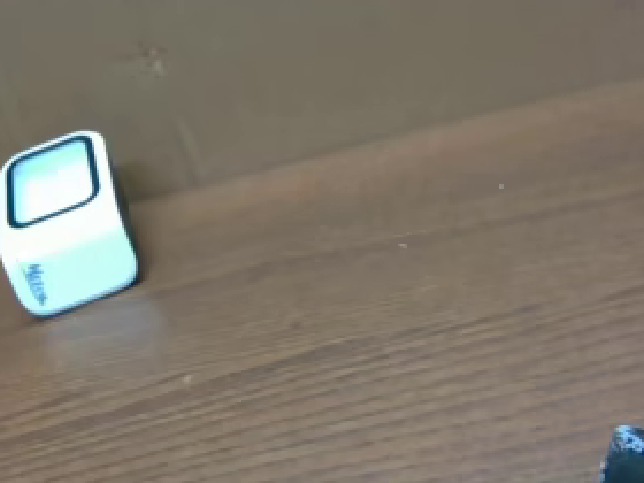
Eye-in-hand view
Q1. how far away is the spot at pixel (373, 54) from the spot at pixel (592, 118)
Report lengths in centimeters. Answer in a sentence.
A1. Going straight from the spot at pixel (592, 118) to the spot at pixel (373, 54) covers 17.0 cm.

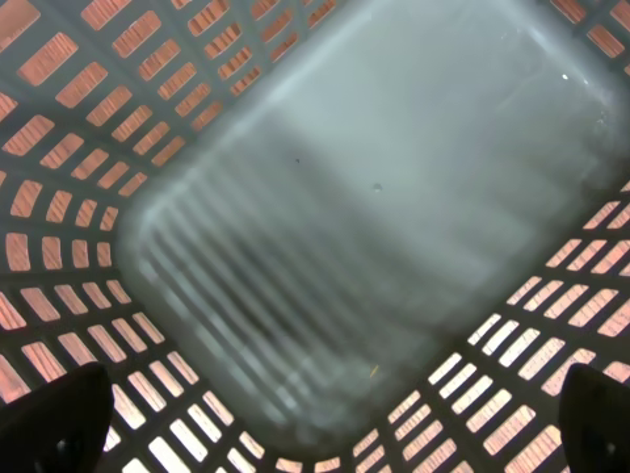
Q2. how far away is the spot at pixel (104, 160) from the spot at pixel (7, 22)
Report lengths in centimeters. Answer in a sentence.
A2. Going straight from the spot at pixel (7, 22) to the spot at pixel (104, 160) covers 9.2 cm.

